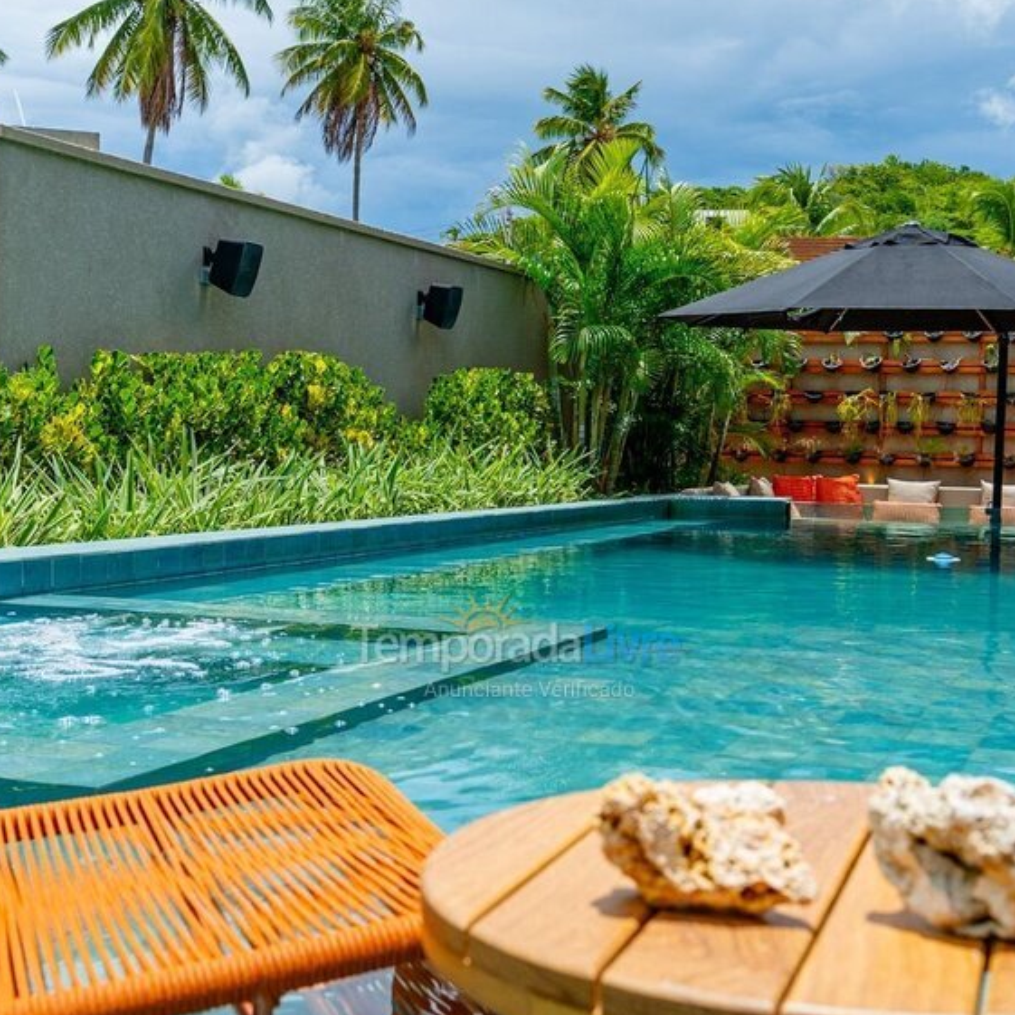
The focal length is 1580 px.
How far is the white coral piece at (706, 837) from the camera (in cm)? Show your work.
Endpoints: (599, 839), (802, 852)
Actual size ≈ 16.0 cm
Size in pixels = √((802 − 599)² + (852 − 839)²) = 203 px
Distance = focal length × actual size / size in pixels = 1580 × 16.0 / 203 = 124.5 cm
